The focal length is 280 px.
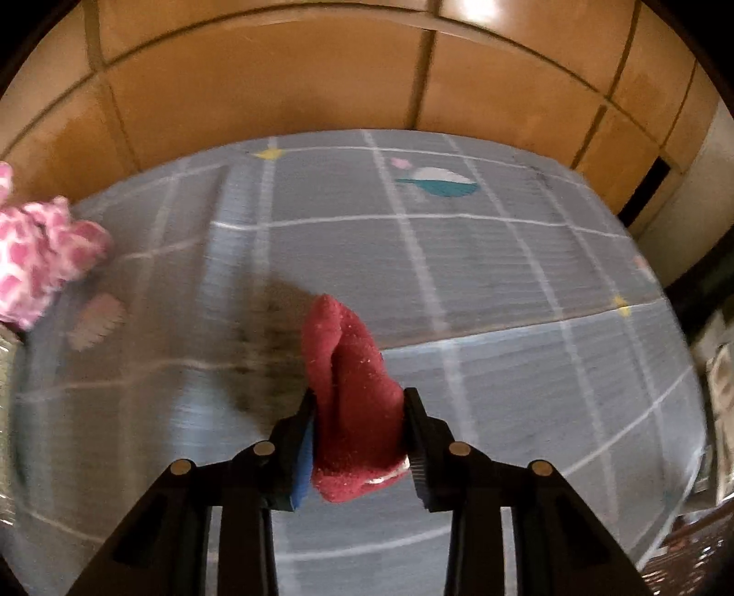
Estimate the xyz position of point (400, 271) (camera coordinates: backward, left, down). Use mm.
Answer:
(-186, -27, -33)

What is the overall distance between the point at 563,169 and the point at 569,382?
388 millimetres

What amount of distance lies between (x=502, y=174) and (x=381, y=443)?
321mm

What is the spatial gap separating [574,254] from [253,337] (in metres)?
0.297

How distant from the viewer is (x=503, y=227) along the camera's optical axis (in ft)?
0.730

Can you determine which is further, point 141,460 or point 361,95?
point 361,95

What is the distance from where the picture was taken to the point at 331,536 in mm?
107

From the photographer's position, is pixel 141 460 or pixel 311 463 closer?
pixel 311 463

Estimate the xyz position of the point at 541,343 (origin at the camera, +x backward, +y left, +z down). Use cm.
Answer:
(-16.9, -12.7, 1.6)

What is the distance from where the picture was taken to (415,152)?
0.266 m

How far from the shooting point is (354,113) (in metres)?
0.289

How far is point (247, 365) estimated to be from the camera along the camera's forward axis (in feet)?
0.482

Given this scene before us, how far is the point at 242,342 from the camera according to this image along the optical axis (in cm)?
15.3

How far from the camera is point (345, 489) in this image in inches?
3.76

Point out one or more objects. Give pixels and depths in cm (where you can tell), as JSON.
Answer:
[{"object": "red sock", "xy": [353, 394], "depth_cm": 10.5}, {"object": "pink spotted plush", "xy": [41, 256]}]

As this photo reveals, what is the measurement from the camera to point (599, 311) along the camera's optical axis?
18.9 cm

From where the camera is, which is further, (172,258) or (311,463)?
(172,258)

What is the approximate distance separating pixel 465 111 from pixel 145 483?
513 millimetres
